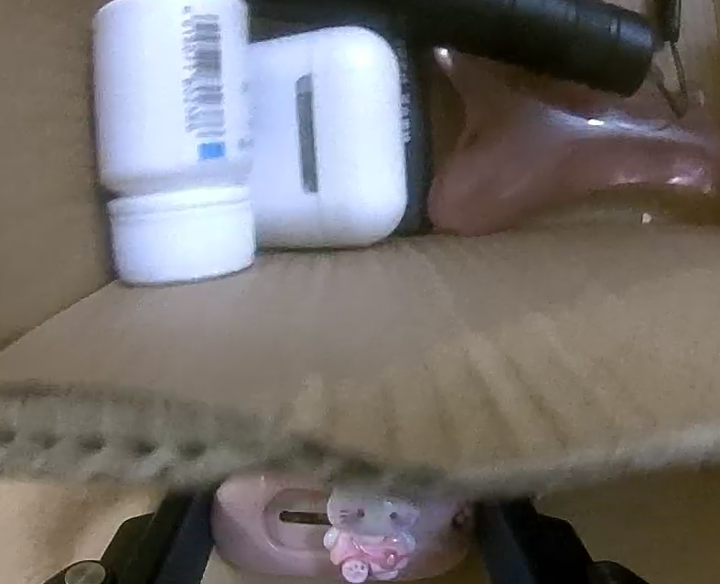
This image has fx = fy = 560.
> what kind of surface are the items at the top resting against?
tan fabric-like lining
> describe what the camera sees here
A tan fabric-lined container holds a white bottle, a white rounded case, a black cylindrical object and a shiny pinkish-brown item, with a pink object bearing a kitty figure near the gripper at the bottom.
> How far is the spot at (679, 75) from me, looking through this camera? Measure in cm. A rough figure will do.
~12 centimetres.
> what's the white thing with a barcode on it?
a small bottle with a cap
> 7 centimetres — is the point located at (326, 535) closer than that to the camera?
No.
